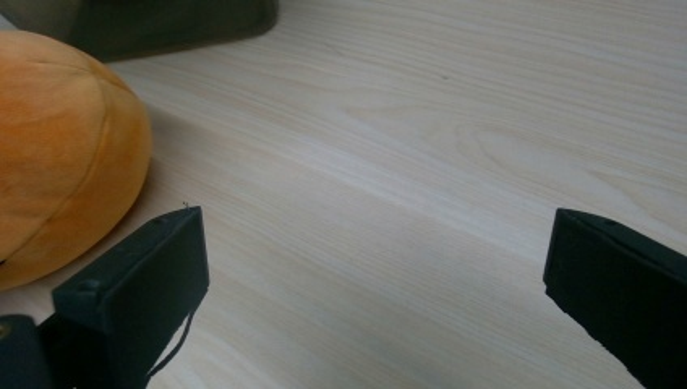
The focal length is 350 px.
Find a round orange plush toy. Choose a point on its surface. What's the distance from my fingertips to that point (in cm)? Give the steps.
Where the fingertips would meet: at (370, 214), depth ≈ 11.2 cm
Round orange plush toy: at (75, 127), depth ≈ 15.9 cm
Ahead = object depth - fingertip depth = 15.9 - 11.2 = 4.7 cm
Right of the fingertips ≈ -13.0 cm
Down from the fingertips ≈ -3.7 cm
Distance = √(ahead² + right² + down²) = √(4.7² + (-13.0)² + (-3.7)²) = 14.3 cm
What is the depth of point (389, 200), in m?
0.21
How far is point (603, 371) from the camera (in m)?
0.16
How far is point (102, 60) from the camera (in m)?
0.30
